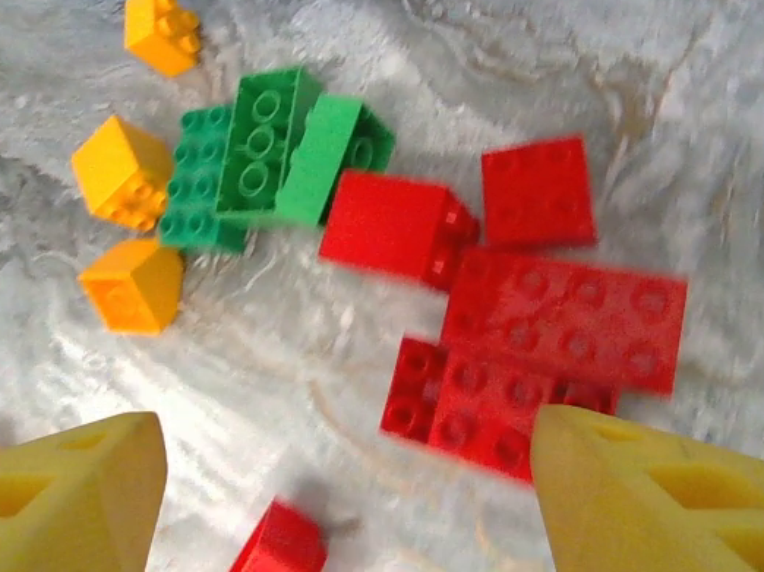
**If I drag the red lego at (397, 227) straight away from the green lego brick at (189, 227), which way does it move in the image, left or right?**
Right.

**If some code reports x(the red lego at (397, 227)) < x(the green studded plastic brick at (274, 103)) for this photo, which way across the image, left or right, does its x-axis run?**
Left.

